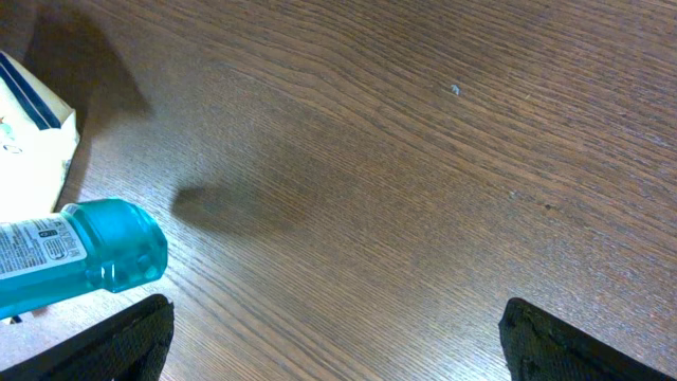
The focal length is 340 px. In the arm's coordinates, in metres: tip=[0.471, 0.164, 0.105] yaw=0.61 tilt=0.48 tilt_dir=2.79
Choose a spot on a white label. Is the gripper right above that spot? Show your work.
White label: at (40, 243)
Spot straight below the gripper: (390, 241)
Error right in the picture ≈ -0.156 m
Error up in the picture ≈ 0.004 m
Picture right, in the arm's axes = (cos(yaw), sin(yaw)) = (cos(0.61), sin(0.61)) = (0.820, 0.573)
Picture up, in the arm's axes = (-sin(yaw), cos(yaw)) = (-0.573, 0.820)
Move = error right × picture right + error up × picture up = -0.156 × (0.820, 0.573) + 0.004 × (-0.573, 0.820) = (-0.130, -0.086) m
New position = tip + move = (0.471, 0.164) + (-0.130, -0.086) = (0.341, 0.078) m
Length of the move = √((-0.130)² + (-0.086)²) = 0.156 m
Lined up (within 0.02 m)? 0.156 ≥ 0.02, so no
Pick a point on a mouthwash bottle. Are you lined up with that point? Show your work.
Mouthwash bottle: at (88, 249)
Spot straight below the gripper: (390, 241)
Error right in the picture ≈ -0.143 m
Error up in the picture ≈ 0.000 m
Picture right, in the arm's axes = (cos(yaw), sin(yaw)) = (cos(0.61), sin(0.61)) = (0.820, 0.573)
Picture up, in the arm's axes = (-sin(yaw), cos(yaw)) = (-0.573, 0.820)
Move = error right × picture right + error up × picture up = -0.143 × (0.820, 0.573) + 0.000 × (-0.573, 0.820) = (-0.117, -0.082) m
New position = tip + move = (0.471, 0.164) + (-0.117, -0.082) = (0.354, 0.082) m
Length of the move = √((-0.117)² + (-0.082)²) = 0.143 m
Lined up (within 0.02 m)? 0.143 ≥ 0.02, so no
